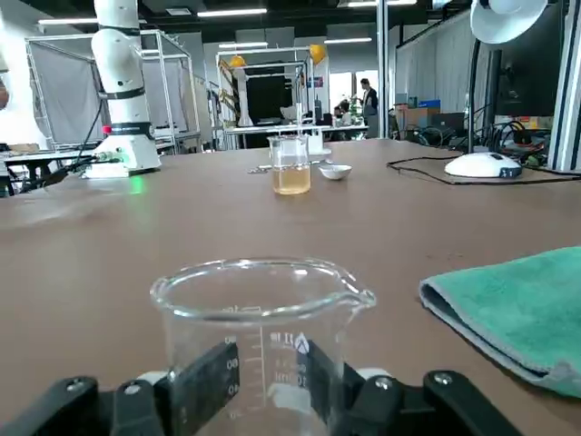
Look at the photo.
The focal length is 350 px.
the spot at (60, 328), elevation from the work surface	0.0 inches
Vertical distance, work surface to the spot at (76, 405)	2.2 inches
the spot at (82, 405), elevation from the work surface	2.1 inches
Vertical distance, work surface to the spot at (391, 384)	1.9 inches
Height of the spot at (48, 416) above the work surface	2.3 inches
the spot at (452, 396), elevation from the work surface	2.0 inches
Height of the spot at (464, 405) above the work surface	2.1 inches
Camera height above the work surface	5.2 inches
